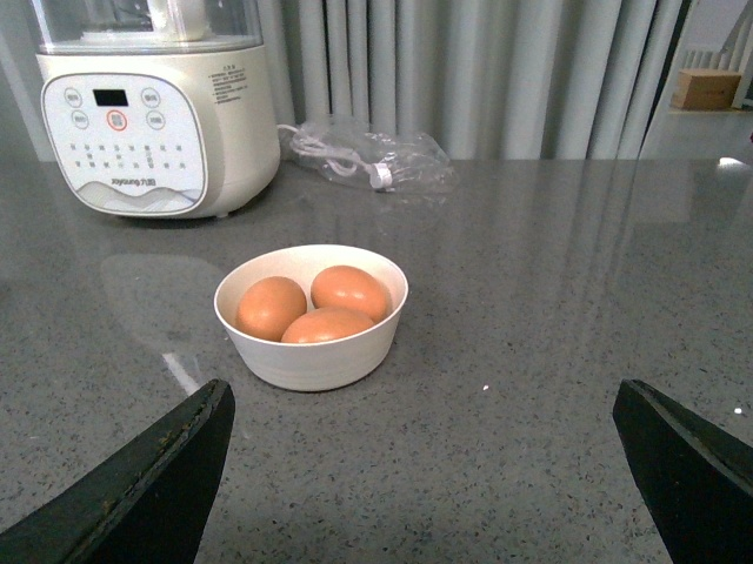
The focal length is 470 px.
Along the approach axis only, how far from the fingertips to the egg at 341,287?
Answer:
Still 18.4 centimeters.
What's the horizontal offset of the egg at 341,287 from the tool tip in this view?
Answer:
3.2 centimeters left, roughly.
What's the lateral misalignment of the white bowl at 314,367 relative to the jaws?
Answer:
Roughly 4.2 centimeters left for the white bowl.
From the tips of the fingers, how far forward along the approach axis is the white bowl?
Answer:
The white bowl is 12.2 centimeters ahead.
